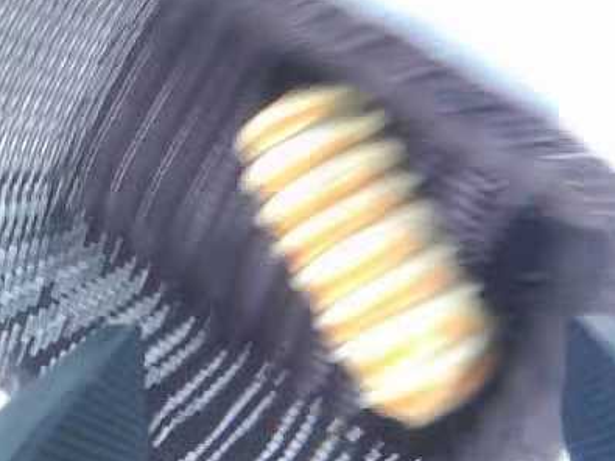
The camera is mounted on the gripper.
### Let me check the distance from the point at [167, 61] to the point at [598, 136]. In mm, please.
193mm

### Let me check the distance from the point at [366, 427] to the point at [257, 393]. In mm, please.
49mm

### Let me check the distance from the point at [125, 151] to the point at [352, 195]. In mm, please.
124mm

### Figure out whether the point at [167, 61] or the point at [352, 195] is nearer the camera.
The point at [352, 195]

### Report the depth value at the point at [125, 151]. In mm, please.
372mm

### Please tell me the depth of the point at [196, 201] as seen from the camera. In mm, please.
363mm

